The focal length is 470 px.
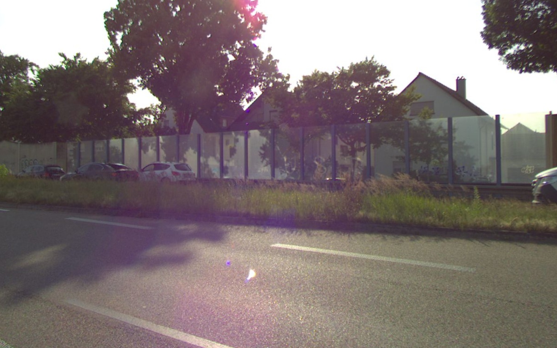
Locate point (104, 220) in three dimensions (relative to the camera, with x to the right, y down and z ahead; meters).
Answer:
(-4.03, 1.06, 10.51)

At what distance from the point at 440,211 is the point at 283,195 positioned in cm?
362

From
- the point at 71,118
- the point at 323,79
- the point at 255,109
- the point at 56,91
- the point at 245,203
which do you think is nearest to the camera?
the point at 245,203

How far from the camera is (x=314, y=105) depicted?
29532 mm

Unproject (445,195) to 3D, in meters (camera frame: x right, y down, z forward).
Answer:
(3.50, 0.44, 10.21)

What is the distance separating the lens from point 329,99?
27311mm

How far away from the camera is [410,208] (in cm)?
944

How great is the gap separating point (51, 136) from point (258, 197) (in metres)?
41.8

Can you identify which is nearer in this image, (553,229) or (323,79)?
(553,229)

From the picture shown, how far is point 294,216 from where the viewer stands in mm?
9929

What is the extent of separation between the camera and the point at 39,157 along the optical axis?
39.9 meters

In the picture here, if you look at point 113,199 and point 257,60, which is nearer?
point 113,199

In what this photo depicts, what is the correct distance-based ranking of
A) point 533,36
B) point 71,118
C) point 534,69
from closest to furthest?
point 533,36
point 534,69
point 71,118

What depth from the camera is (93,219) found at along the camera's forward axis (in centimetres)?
1050

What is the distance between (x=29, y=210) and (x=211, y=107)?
68.5ft

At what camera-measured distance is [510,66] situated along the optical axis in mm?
23175

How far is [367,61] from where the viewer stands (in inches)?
1153

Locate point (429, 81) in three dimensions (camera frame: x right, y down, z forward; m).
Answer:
(14.16, -8.58, 45.12)

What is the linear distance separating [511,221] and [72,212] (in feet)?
33.5

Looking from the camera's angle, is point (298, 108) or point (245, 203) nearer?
point (245, 203)

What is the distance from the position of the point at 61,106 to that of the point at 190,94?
15835mm

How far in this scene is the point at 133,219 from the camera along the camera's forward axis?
10.6 m

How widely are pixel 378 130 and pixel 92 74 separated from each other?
27787mm
